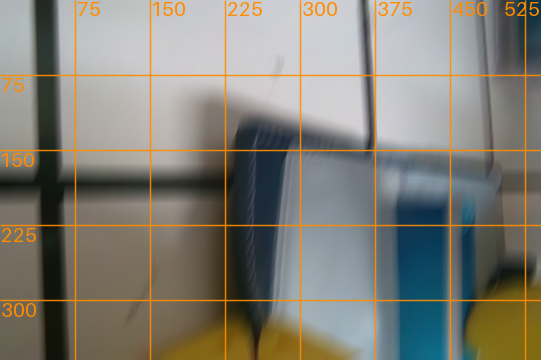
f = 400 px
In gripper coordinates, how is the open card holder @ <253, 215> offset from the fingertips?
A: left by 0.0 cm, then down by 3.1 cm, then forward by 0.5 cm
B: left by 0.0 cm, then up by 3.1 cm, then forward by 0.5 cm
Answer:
B: left by 0.0 cm, then up by 3.1 cm, then forward by 0.5 cm
